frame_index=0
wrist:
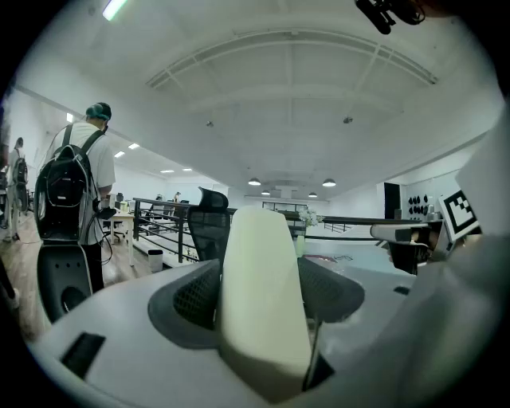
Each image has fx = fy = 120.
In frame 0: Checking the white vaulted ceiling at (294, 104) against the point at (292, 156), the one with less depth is the white vaulted ceiling at (294, 104).
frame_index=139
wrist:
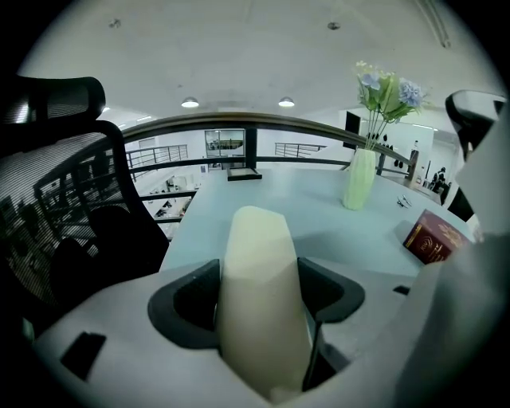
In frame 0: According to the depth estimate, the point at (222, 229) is 0.95 m from the camera.
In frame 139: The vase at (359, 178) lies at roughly 0.19 m from the camera.
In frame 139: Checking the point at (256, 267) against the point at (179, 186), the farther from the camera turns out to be the point at (179, 186).
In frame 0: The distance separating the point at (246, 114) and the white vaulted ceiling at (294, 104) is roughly 1.19 m.
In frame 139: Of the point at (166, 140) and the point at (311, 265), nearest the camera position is the point at (311, 265).
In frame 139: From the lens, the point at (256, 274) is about 0.08 m away.
